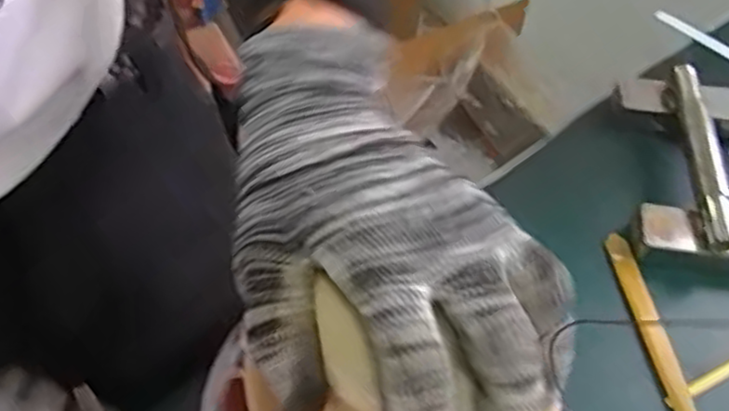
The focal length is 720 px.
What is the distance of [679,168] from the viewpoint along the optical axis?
612 millimetres

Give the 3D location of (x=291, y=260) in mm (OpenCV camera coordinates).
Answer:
(-24, 18, 235)

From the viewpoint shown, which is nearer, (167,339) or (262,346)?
(262,346)

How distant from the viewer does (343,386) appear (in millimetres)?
225

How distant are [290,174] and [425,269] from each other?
5.6 cm

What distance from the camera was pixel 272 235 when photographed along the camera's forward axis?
9.33 inches

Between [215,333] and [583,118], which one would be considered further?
[583,118]

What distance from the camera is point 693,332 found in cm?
53.4

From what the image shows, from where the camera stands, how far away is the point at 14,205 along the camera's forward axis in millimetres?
335

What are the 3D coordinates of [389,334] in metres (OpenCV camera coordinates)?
(0.006, 0.036, 0.207)

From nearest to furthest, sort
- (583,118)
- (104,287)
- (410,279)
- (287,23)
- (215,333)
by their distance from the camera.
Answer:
(410,279) → (287,23) → (104,287) → (215,333) → (583,118)

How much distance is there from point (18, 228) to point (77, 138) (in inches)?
2.06

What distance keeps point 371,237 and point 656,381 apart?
1.167 ft

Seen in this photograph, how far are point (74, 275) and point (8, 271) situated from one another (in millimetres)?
37

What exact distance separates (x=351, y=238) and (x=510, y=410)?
2.65 inches

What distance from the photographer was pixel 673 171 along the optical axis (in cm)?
61.2

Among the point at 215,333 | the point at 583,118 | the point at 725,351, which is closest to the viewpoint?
the point at 215,333

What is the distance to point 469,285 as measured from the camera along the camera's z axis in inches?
8.49

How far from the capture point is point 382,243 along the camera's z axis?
0.219 metres

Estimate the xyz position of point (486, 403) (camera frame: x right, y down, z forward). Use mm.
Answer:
(35, 58, 217)

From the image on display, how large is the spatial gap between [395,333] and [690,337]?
398 mm

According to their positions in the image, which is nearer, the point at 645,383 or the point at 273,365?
the point at 273,365

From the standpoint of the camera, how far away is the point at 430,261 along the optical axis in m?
0.219
